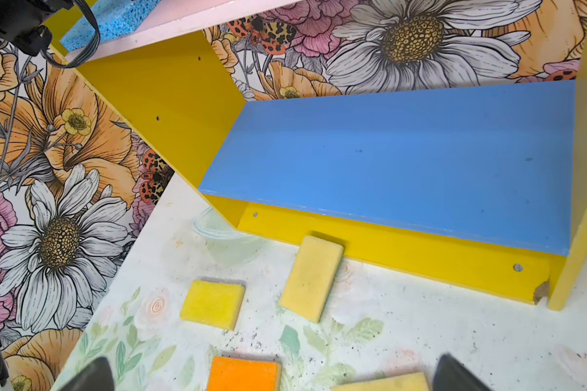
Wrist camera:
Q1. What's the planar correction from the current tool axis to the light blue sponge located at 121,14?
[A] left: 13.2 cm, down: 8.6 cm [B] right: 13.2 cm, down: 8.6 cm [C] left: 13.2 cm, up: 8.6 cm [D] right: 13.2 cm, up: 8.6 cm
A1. [C] left: 13.2 cm, up: 8.6 cm

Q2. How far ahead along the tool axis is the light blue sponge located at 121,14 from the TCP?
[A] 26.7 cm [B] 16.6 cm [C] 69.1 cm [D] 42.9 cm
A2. [A] 26.7 cm

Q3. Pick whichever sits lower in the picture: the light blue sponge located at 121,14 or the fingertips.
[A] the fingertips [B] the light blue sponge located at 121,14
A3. [A] the fingertips

